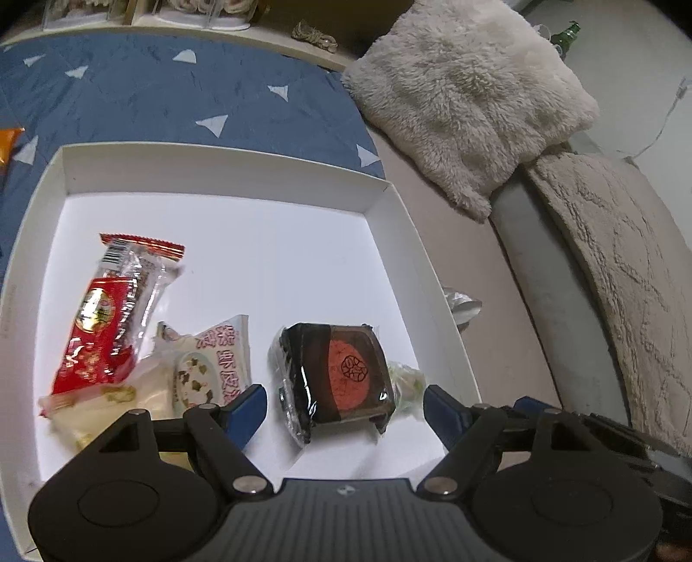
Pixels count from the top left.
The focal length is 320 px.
How far is the spot at pixel x=274, y=530 from where the picture was taken?
Options: 2.8 centimeters | 7.8 centimeters | 4.6 centimeters
4.6 centimeters
the spot at pixel x=273, y=113 further than 10 centimeters from cam
Options: Yes | No
Yes
camera distance: the spot at pixel x=449, y=173 less than the spot at pixel x=248, y=228?
Options: No | Yes
No
Camera-to-spot at pixel x=399, y=448 range?
Options: 14.4 centimeters | 24.6 centimeters
24.6 centimeters
Which is the closer of the two, the spot at pixel x=517, y=127 or the spot at pixel x=176, y=271?
Options: the spot at pixel x=517, y=127 | the spot at pixel x=176, y=271
the spot at pixel x=176, y=271
Give the 3D distance separating the spot at pixel x=449, y=173 and the spot at pixel x=176, y=271.
Options: 118.0 centimeters | 26.7 centimeters | 71.9 centimeters | 43.8 centimeters
43.8 centimeters
How far is the spot at pixel x=274, y=530 to the spot at pixel x=517, y=127?
Options: 57.0 centimeters | 31.9 centimeters | 101.8 centimeters | 17.8 centimeters
57.0 centimeters
Please determine how far apart the spot at pixel x=273, y=113 and the spot at pixel x=248, y=228 are.
Options: 28.2 centimeters | 19.6 centimeters
19.6 centimeters
